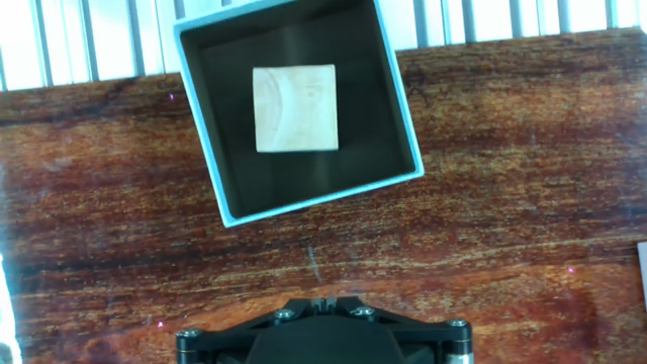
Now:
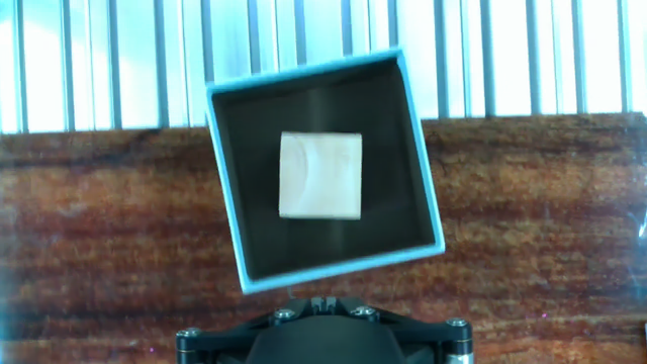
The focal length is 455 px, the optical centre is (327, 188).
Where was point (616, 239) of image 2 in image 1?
[605, 160]
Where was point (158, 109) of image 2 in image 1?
[133, 59]
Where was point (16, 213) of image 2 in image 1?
[3, 171]
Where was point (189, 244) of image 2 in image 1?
[175, 191]
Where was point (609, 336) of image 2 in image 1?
[601, 258]
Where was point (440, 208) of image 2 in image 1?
[420, 137]
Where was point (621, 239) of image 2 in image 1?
[610, 160]
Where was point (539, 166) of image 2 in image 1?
[523, 91]
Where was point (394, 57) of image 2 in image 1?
out of view
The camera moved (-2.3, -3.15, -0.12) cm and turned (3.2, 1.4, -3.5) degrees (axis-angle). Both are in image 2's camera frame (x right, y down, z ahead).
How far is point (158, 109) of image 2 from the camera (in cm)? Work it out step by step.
In image 1: (133, 59)
Lens distortion: small
Corrected for the turn = (133, 59) rotated by (-3.2, -1.4, 3.5) degrees = (130, 73)
Shift in y = 73 - 109 = -36 px
Pixels from centre = 73 - 188 = -115 px
Depth = (focal length · move down - pixels from centre · move ahead) / shift = (455 · (-3.15) - (-115) · (-0.12)) / (-36) = (-1433.25 - 13.8) / (-36) = -1447.05 / (-36) = 40.2 cm
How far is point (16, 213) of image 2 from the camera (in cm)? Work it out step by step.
In image 1: (3, 171)
Lens distortion: small
Corrected for the turn = (3, 171) rotated by (-3.2, -1.4, 3.5) degrees = (-13, 176)
Shift in y = 176 - 213 = -37 px
Pixels from centre = 176 - 188 = -12 px
Depth = (focal length · move down - pixels from centre · move ahead) / shift = (455 · (-3.15) - (-12) · (-0.12)) / (-37) = (-1433.25 - 1.44) / (-37) = -1434.69 / (-37) = 38.8 cm
